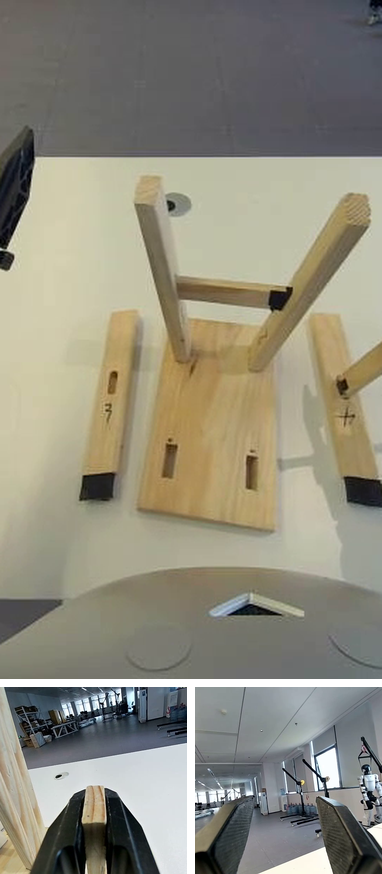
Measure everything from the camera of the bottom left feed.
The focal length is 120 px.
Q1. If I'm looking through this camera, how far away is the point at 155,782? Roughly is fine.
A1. The estimated depth of the point at 155,782 from the camera is 307 mm.

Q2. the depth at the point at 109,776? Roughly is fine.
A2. The photo places the point at 109,776 at a depth of 384 mm.

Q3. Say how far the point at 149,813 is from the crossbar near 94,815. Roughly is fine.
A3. The estimated distance from the crossbar near 94,815 to the point at 149,813 is 208 mm.

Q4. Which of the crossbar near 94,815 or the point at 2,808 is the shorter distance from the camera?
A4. Between the crossbar near 94,815 and the point at 2,808, the one that comes first in depth is the crossbar near 94,815.

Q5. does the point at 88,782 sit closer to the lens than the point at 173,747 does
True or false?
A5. true

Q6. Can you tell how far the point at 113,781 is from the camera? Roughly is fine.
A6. The point at 113,781 appears at a camera distance of 353 mm.

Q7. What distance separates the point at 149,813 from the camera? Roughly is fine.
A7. The point at 149,813 lies at roughly 232 mm from the camera.

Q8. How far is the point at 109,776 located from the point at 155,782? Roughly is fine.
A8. The direct distance between the point at 109,776 and the point at 155,782 works out to 135 mm.

